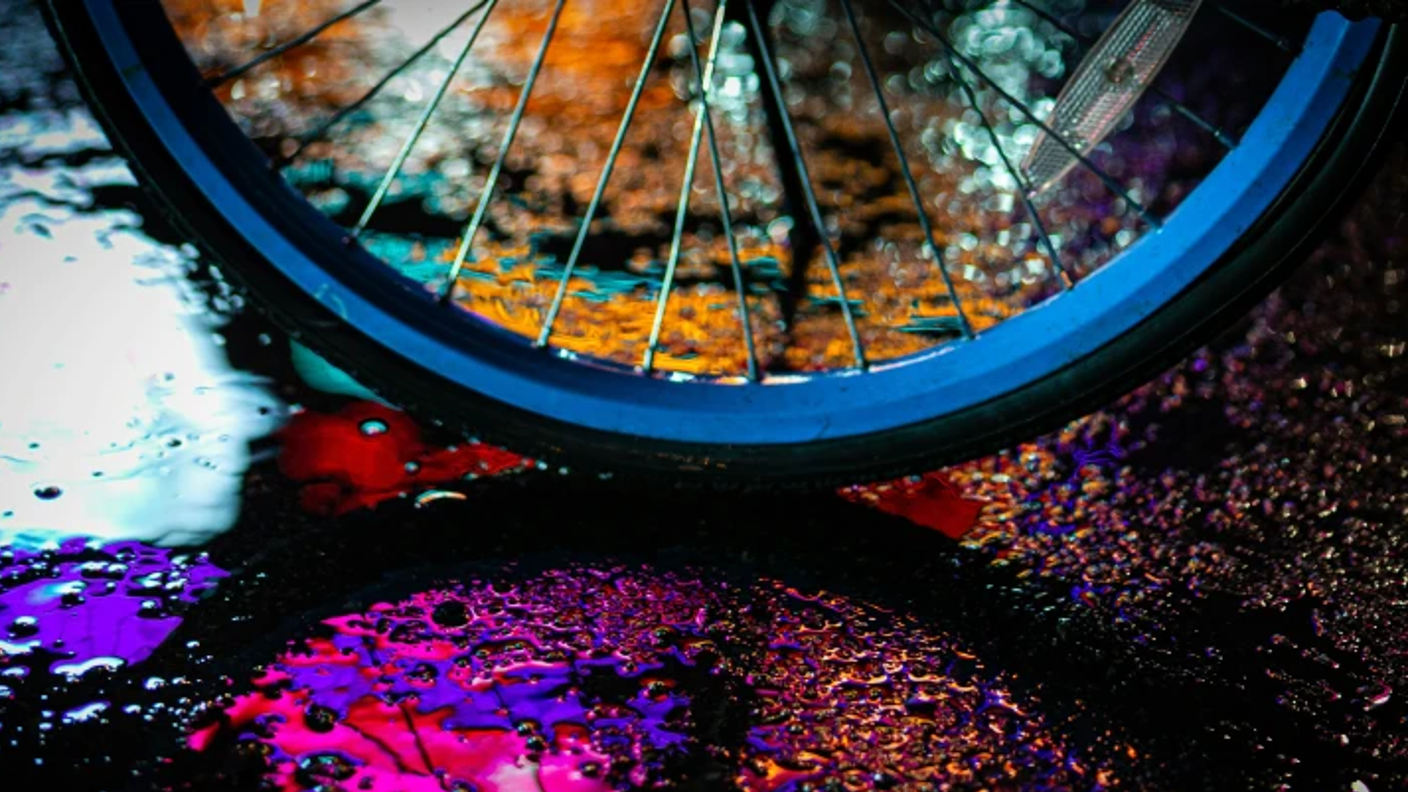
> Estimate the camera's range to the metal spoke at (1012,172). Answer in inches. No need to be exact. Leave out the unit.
35
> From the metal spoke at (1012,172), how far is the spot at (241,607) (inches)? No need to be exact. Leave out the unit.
15
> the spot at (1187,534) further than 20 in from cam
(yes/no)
yes
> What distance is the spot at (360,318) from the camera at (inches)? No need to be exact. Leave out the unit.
35
